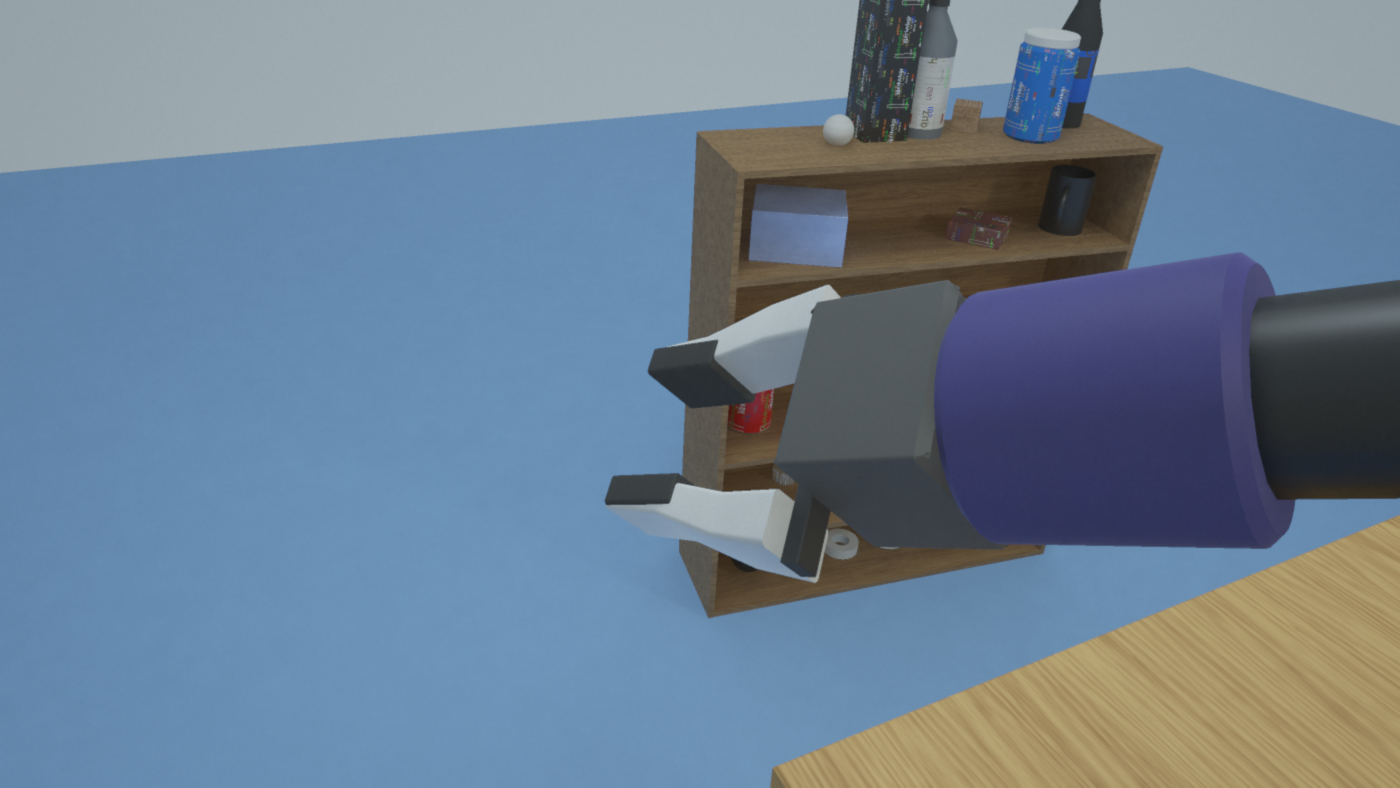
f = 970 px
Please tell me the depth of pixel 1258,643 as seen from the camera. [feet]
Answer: 2.0ft or so.
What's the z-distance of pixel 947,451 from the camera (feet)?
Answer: Its depth is about 0.8ft.
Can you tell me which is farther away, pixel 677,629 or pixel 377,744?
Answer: My answer is pixel 677,629.
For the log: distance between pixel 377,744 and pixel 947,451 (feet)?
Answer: Approximately 4.6ft.
